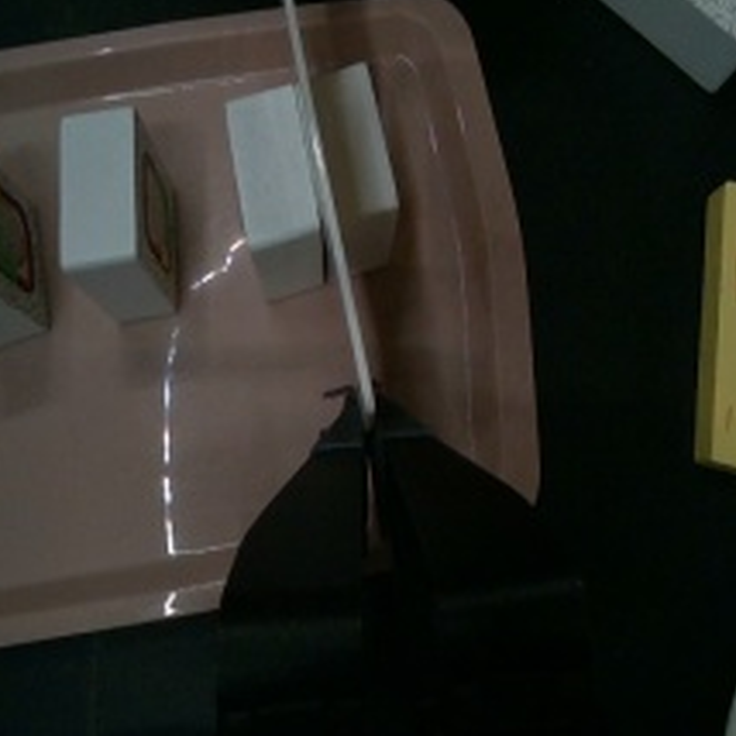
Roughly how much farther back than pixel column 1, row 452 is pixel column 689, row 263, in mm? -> 24
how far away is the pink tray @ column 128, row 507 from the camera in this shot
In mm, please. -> 157
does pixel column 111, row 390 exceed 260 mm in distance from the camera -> Nope
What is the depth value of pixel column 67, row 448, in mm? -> 158
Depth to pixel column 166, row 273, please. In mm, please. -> 154
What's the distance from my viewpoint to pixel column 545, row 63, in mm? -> 190
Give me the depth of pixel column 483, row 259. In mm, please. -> 168
